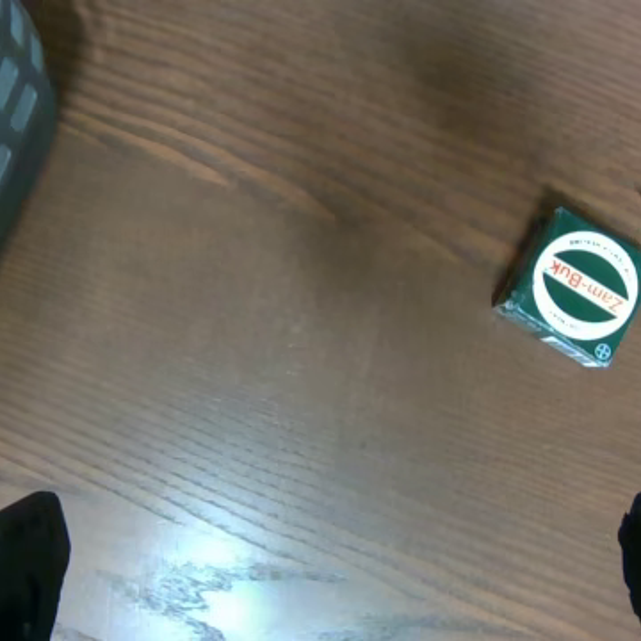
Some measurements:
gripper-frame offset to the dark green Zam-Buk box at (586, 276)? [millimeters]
129 millimeters right, 38 millimeters down, 208 millimeters forward

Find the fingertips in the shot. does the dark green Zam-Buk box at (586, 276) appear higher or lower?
higher

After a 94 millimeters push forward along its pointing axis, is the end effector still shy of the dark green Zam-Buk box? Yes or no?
yes

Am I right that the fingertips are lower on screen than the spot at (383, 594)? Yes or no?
no

